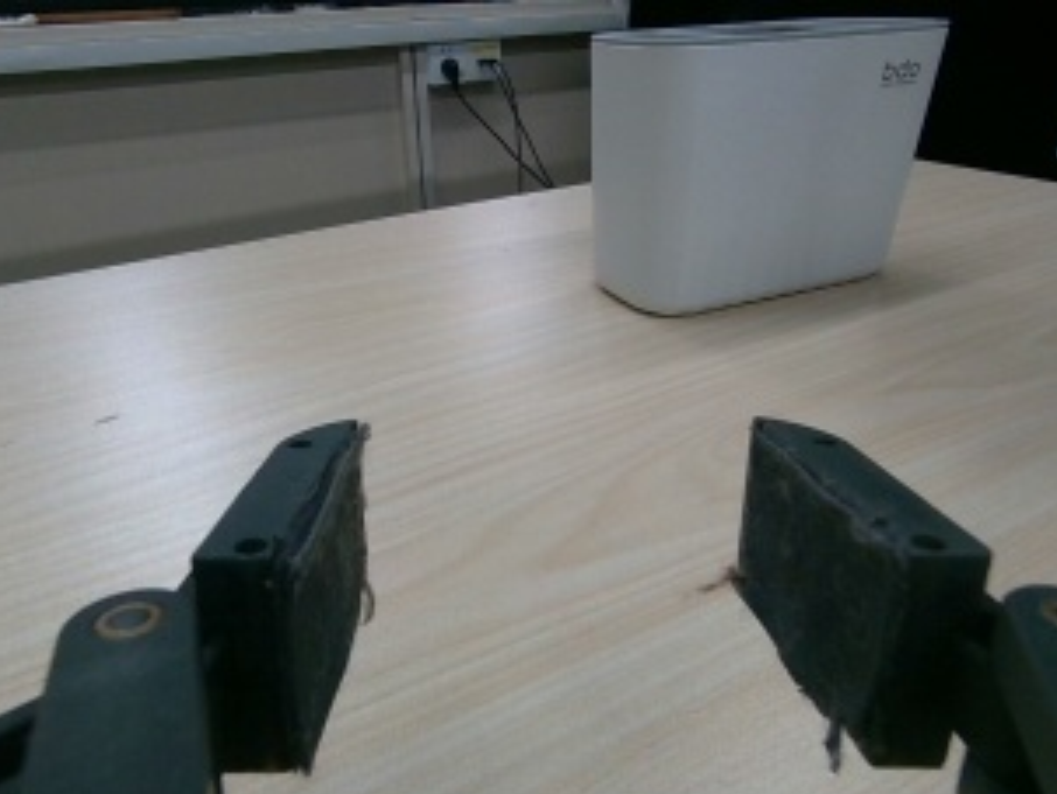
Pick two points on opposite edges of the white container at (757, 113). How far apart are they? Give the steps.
Real size ~ 14.5 cm
Edges: (592, 173), (910, 158)
Size in the image = sqrt((910 - 592)**2 + (173 - 158)**2) = 318 px
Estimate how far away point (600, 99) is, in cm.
32.2
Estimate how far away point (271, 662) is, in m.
0.070
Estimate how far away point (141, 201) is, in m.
1.440
